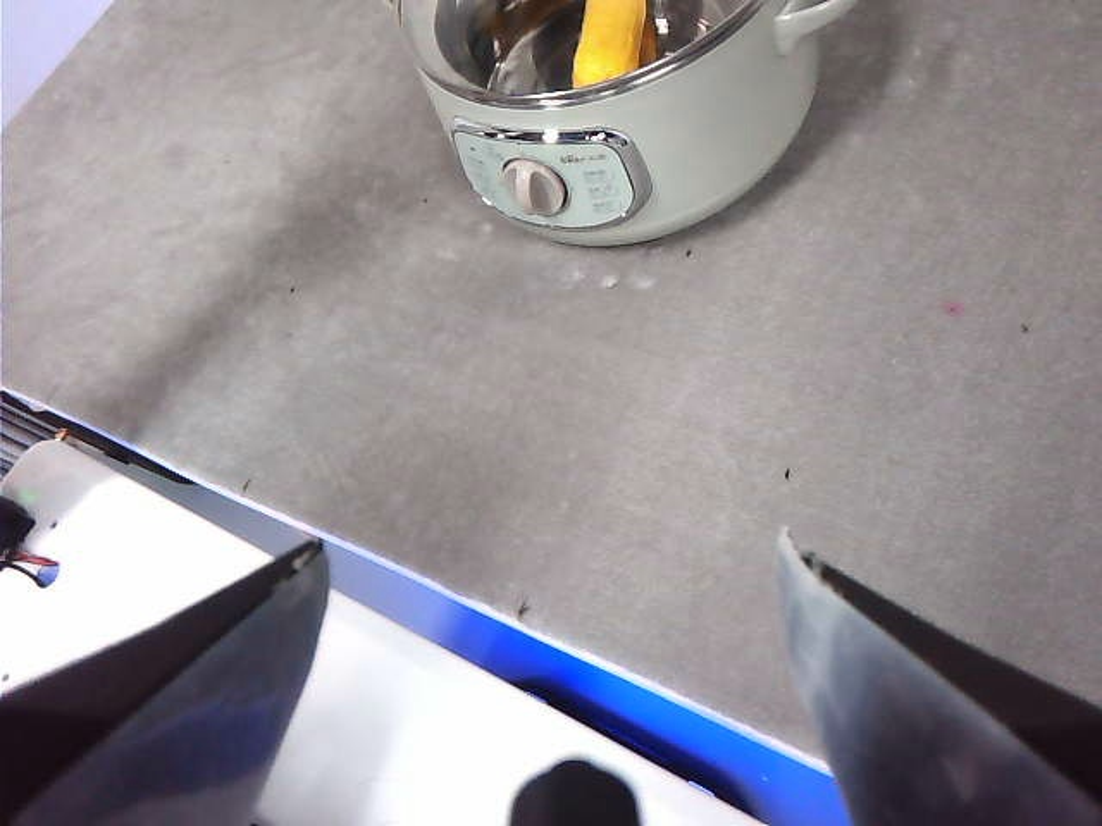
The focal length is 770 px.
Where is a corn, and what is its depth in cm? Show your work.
Location: (606, 40)
Opposite edges: (577, 44), (643, 44)
Span in pixels = 643 - 577 = 66 px
True span ~ 4.5 cm
Depth = focal length * true span / span in pixels = 770 * 4.5 / 66 = 52.5 cm
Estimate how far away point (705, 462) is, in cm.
43.6
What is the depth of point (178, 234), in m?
0.653
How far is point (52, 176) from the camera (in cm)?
74.5
